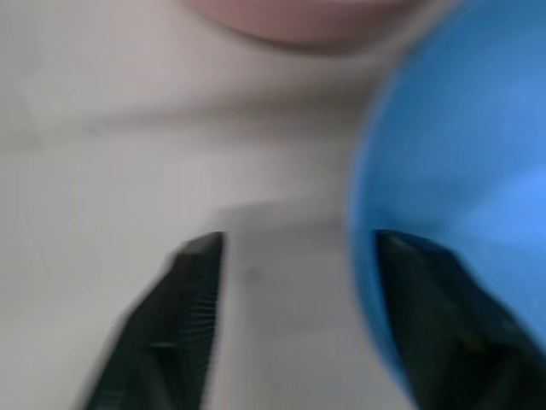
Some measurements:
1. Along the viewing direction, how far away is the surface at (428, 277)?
6.8cm.
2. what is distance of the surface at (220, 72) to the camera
12.9cm.
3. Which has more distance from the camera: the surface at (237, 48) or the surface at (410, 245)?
The surface at (237, 48).
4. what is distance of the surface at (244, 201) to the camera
12.3cm.
